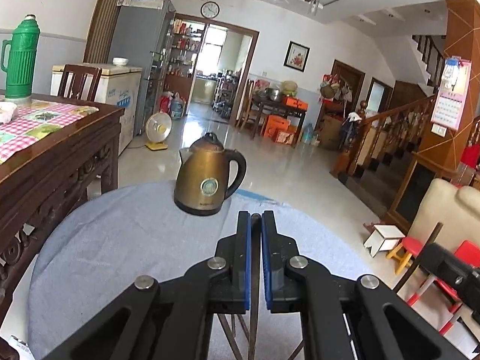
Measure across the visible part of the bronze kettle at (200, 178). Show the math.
Actual size ≈ 22.4 cm
Opposite edges: (179, 208), (224, 148)
Size in pixels = √((224 − 179)² + (208 − 148)²) = 75 px
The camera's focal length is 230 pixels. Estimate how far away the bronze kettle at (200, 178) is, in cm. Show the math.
Distance = focal length × actual size / size in pixels = 230 × 22.4 / 75 = 68.7 cm
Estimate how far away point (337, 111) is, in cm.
507.5
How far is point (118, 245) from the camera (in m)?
0.445
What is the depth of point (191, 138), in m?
3.266
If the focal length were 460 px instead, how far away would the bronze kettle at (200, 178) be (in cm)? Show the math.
Distance = focal length × actual size / size in pixels = 460 × 22.4 / 75 = 137.4 cm
